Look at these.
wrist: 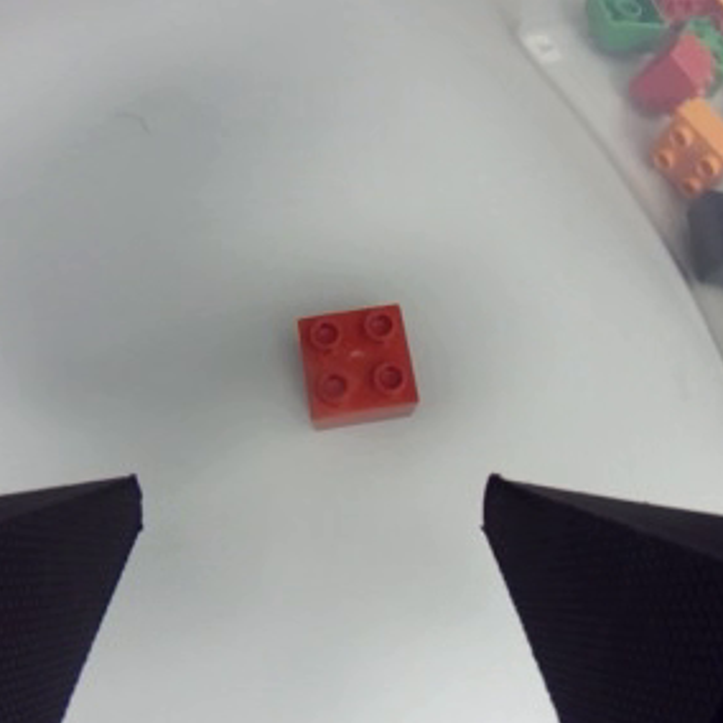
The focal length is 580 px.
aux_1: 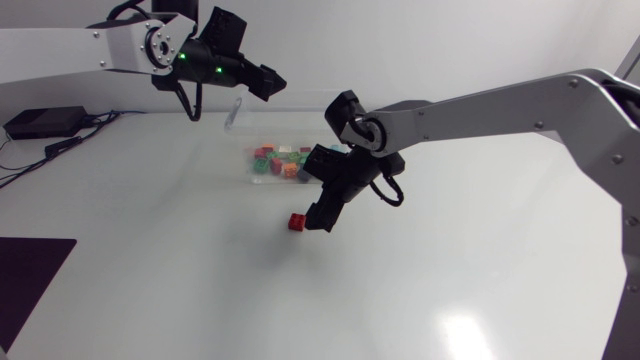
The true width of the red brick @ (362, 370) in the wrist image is 3.2 centimetres.
